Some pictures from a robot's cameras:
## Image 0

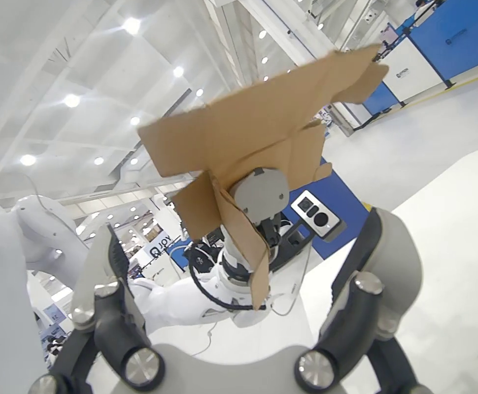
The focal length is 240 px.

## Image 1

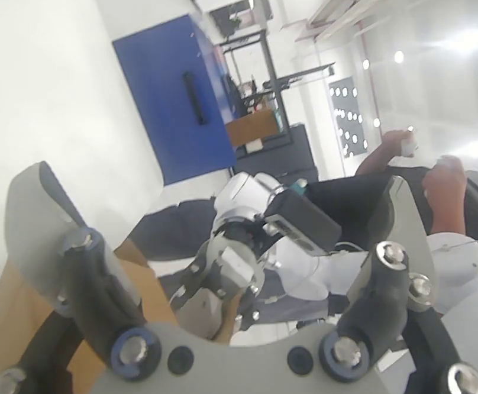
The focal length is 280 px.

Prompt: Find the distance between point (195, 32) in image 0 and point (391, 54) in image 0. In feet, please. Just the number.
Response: 12

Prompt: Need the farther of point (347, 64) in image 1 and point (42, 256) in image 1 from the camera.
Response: point (347, 64) in image 1

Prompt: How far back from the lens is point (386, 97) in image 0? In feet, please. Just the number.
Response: 17

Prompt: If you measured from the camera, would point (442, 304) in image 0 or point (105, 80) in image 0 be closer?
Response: point (442, 304) in image 0

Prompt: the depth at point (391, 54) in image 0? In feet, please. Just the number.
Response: 15

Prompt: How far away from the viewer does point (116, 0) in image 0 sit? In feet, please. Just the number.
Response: 10

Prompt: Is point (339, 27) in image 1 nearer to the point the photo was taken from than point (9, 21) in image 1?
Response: No

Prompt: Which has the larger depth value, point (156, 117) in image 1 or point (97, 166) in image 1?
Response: point (156, 117) in image 1

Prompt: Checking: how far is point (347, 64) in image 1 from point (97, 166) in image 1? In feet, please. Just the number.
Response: 27

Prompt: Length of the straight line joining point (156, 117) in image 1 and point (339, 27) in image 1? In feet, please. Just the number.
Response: 25

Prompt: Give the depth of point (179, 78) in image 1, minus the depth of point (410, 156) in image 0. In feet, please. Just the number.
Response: -7

